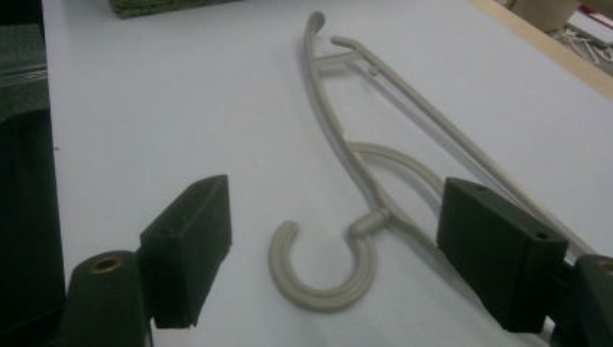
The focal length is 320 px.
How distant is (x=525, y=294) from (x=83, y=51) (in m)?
0.364

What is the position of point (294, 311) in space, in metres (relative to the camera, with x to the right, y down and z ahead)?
(-0.007, 0.078, 0.177)

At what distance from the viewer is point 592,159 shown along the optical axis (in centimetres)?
27.8

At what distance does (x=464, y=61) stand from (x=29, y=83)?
1.393 metres

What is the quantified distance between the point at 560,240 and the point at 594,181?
27.4 cm

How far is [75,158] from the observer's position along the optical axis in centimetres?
22.1

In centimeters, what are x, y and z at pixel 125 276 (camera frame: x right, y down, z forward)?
(-3.6, 2.1, 6.2)

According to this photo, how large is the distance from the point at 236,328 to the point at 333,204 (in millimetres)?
99

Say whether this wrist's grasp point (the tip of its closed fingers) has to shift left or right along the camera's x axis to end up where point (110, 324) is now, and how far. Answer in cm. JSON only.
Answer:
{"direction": "left", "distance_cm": 4.1}

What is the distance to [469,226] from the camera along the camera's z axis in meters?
0.085

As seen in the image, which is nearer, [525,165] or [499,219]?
[499,219]

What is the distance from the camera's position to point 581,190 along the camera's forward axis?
256mm

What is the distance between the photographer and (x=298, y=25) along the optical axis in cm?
35.2

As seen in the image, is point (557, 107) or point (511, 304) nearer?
point (511, 304)

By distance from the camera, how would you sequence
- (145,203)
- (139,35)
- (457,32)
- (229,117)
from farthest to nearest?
1. (457,32)
2. (139,35)
3. (229,117)
4. (145,203)

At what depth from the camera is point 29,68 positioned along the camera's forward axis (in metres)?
1.145

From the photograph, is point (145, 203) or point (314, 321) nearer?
point (314, 321)

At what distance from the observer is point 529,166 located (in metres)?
0.265

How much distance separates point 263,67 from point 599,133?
1.079ft

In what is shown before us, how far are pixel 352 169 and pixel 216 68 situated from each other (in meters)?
0.162

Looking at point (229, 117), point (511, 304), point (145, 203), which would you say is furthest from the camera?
point (229, 117)

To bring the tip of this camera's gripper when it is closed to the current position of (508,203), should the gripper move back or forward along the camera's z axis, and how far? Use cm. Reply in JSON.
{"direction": "back", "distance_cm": 3.2}

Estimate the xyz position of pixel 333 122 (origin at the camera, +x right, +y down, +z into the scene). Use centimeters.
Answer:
(2.3, -4.3, 26.3)

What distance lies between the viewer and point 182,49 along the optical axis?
0.999ft

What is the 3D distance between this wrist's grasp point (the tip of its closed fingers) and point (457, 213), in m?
0.042

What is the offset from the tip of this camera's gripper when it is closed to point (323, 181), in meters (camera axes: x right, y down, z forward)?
(0.004, -0.001, 0.120)

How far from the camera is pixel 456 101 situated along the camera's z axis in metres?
0.305
